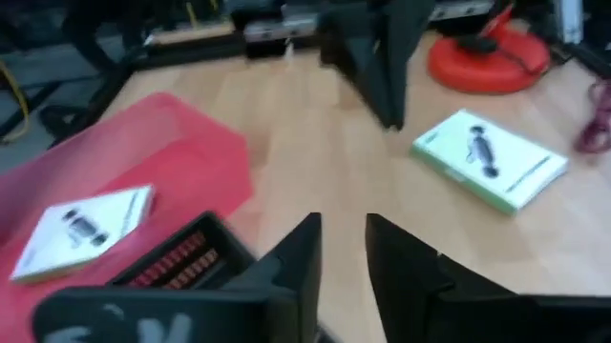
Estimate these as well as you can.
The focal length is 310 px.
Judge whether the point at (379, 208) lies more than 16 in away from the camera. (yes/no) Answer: no
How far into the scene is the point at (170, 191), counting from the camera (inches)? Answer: about 14.1 in
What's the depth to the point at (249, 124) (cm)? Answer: about 42.6 cm
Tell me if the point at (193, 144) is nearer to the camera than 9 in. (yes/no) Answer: no
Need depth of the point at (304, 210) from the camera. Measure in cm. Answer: about 31.2 cm
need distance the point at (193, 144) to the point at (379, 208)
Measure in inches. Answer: about 10.1 in
